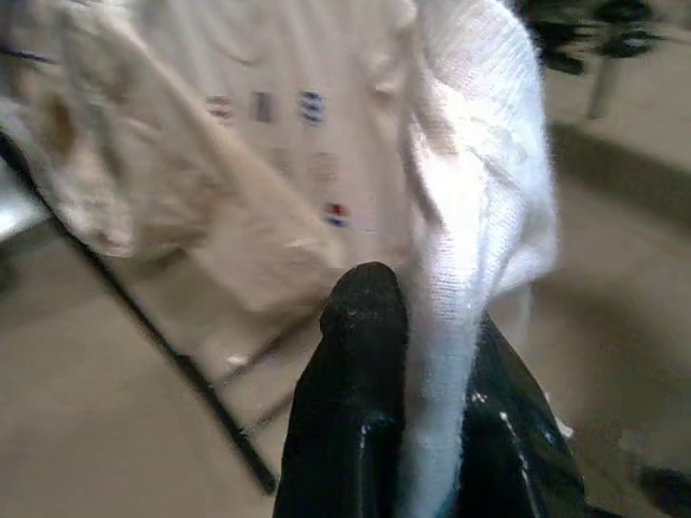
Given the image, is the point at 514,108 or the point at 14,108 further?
the point at 14,108

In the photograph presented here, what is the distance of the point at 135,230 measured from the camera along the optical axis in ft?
2.02

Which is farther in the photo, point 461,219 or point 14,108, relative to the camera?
point 14,108

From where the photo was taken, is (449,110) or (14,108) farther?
(14,108)

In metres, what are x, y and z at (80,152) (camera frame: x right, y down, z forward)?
(-0.303, -0.122, 0.546)

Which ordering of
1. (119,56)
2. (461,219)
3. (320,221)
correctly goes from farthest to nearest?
(320,221) → (119,56) → (461,219)

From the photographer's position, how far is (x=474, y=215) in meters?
0.06

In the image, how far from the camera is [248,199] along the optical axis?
0.52 m

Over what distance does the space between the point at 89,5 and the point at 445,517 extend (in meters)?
0.53

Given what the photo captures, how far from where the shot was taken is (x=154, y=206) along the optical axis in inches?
23.25

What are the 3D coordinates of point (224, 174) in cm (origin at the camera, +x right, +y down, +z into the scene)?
(-13.0, -8.9, 51.2)

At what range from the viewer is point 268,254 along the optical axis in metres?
0.57

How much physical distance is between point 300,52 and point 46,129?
0.33 m

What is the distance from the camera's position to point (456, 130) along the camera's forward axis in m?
0.06

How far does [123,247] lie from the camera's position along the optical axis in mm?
610

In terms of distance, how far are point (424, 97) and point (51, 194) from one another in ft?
2.03

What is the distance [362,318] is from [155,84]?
46.7 cm

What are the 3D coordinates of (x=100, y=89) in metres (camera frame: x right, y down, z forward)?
(-0.253, -0.175, 0.491)

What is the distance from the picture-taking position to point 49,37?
455mm

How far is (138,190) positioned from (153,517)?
0.61m

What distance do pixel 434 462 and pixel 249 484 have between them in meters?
0.91

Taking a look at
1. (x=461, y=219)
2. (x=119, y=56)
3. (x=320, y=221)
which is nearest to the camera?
(x=461, y=219)

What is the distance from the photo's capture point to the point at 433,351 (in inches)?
2.32
